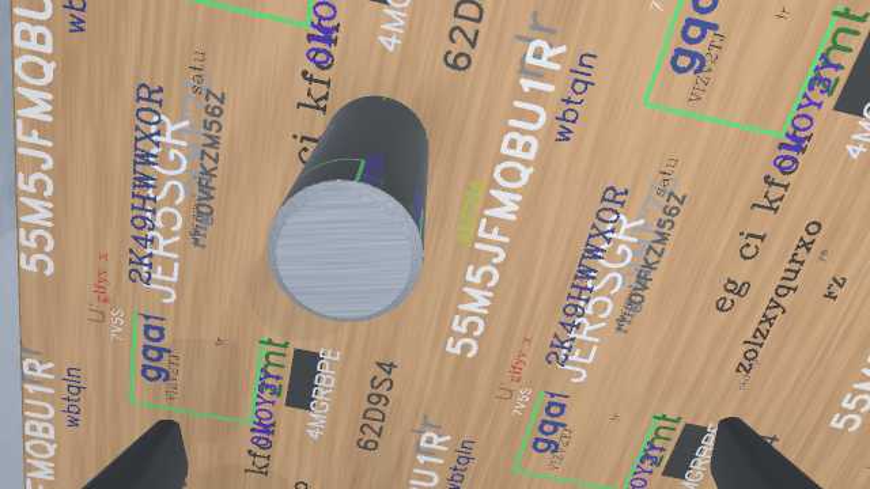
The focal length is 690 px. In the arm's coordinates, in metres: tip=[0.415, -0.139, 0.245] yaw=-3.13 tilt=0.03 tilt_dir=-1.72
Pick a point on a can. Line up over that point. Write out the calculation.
Can: pixel (355, 215)
Going straight down, the gripper lands at: (442, 109)
Error right in the picture ≈ -0.029 m
Error up in the picture ≈ -0.003 m
Picture right, in the arm's axes = (cos(yaw), sin(yaw)) = (cos(-3.13), sin(-3.13)) = (-1.000, -0.012)
Picture up, in the arm's axes = (-sin(yaw), cos(yaw)) = (0.012, -1.000)
Move = error right × picture right + error up × picture up = -0.029 × (-1.000, -0.012) + (-0.003) × (0.012, -1.000) = (0.029, 0.003) m
Target = tip + move = (0.415, -0.139) + (0.029, 0.003) = (0.444, -0.136) m
Length of the move = √(0.029² + 0.003²) = 0.029 m
Already lined up (within 0.02 m)? 0.029 ≥ 0.02, so no
